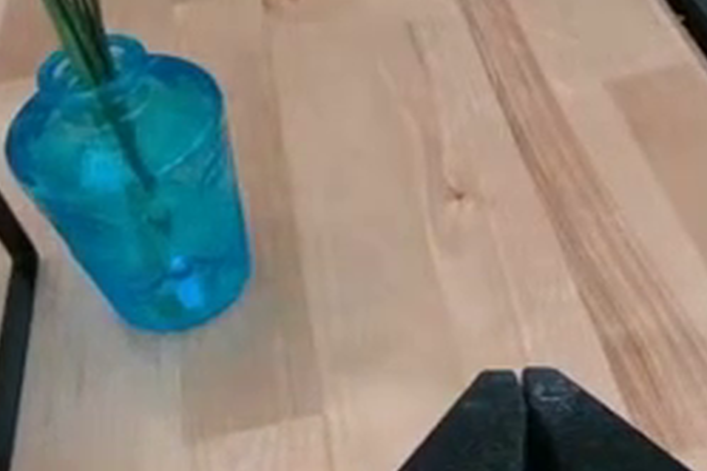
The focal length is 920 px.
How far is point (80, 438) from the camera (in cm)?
30.9
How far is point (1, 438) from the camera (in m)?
0.312
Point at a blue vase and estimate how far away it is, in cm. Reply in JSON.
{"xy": [117, 146], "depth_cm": 28.2}
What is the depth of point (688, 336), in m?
0.312
